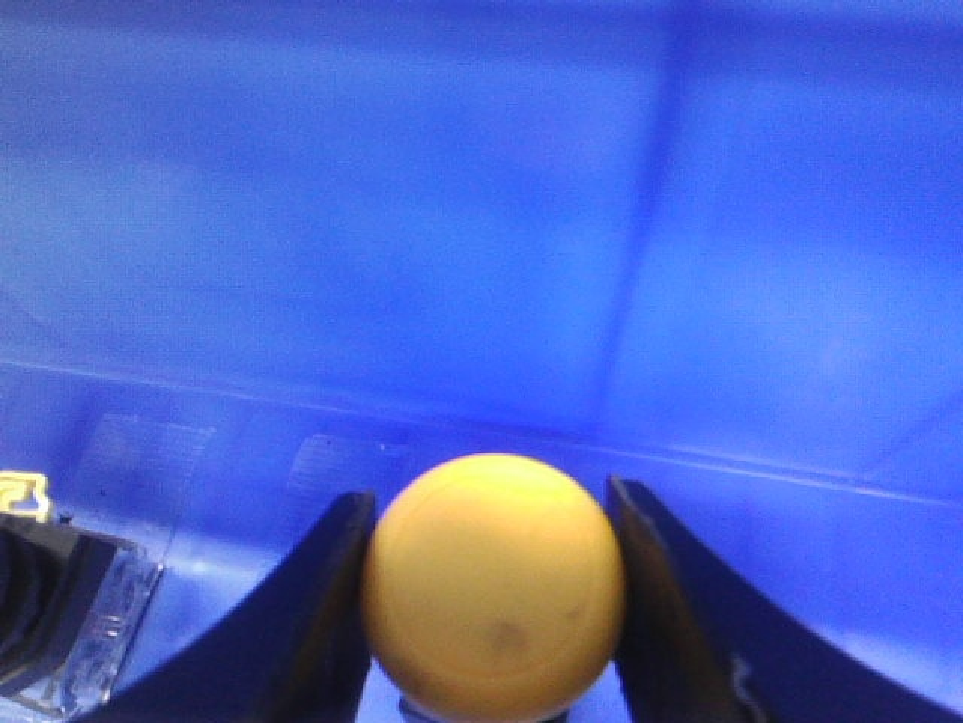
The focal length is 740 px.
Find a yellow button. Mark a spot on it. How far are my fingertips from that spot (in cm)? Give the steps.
Where the fingertips would meet: pixel (495, 547), depth ~ 11.7 cm
Yellow button: pixel (492, 586), depth ~ 9.5 cm
Ahead = object depth - fingertip depth = 9.5 - 11.7 = -2.2 cm
Right of the fingertips ~ -0.1 cm
Down from the fingertips ~ -0.1 cm
Distance = sqrt(ahead**2 + right**2 + down**2) = sqrt((-2.2)**2 + (-0.1)**2 + (-0.1)**2) = 2.2 cm
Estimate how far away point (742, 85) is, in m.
0.087
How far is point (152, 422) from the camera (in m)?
0.188
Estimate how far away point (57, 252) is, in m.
0.159
